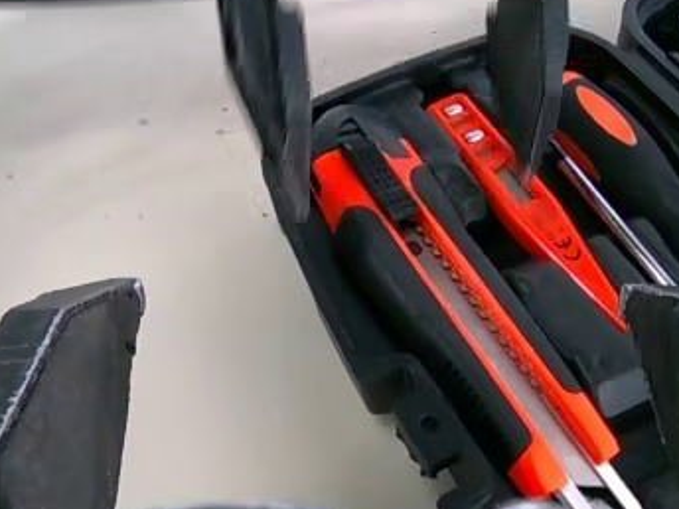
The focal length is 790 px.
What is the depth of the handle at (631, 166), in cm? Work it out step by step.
Actual span ~ 2.2 cm
Edges: (607, 190), (656, 144)
Span in pixels = sqrt((656 - 607)**2 + (190 - 144)**2) = 67 px
Depth = focal length * actual span / span in pixels = 790 * 2.2 / 67 = 25.9 cm
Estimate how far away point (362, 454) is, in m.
0.228
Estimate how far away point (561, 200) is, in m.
0.260
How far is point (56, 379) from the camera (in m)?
0.071
